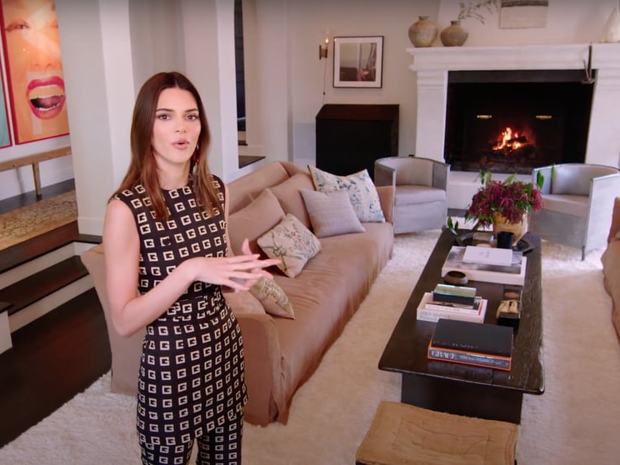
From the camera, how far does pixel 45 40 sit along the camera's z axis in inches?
247

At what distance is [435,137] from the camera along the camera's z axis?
22.3 ft

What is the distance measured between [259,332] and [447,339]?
80cm

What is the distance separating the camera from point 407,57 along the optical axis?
23.9 ft

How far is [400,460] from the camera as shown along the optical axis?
199 cm

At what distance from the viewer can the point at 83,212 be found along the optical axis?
4.83m

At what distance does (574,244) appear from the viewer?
4.96 m

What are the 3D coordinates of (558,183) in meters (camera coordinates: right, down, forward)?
(2.15, -0.42, 5.38)

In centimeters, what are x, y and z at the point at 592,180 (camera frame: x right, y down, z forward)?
(216, -40, 475)

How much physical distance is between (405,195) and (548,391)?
2556 mm

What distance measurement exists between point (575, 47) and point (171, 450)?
5.75m

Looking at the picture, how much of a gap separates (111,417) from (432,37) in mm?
5098

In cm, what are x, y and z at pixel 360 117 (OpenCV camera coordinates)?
(58, -131, 719)

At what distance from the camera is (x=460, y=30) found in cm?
638

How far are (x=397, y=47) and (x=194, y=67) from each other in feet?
8.41

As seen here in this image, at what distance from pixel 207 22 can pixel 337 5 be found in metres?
2.21

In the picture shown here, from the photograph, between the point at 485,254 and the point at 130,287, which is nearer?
the point at 130,287

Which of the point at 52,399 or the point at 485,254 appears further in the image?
the point at 485,254

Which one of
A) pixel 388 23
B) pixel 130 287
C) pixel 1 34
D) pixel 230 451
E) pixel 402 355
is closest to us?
pixel 130 287

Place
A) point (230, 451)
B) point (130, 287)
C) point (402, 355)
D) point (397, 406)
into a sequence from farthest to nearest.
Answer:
point (402, 355) → point (397, 406) → point (230, 451) → point (130, 287)

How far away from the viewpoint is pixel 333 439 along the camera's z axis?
2740 millimetres

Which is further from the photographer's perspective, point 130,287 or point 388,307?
point 388,307

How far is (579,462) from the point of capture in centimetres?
257
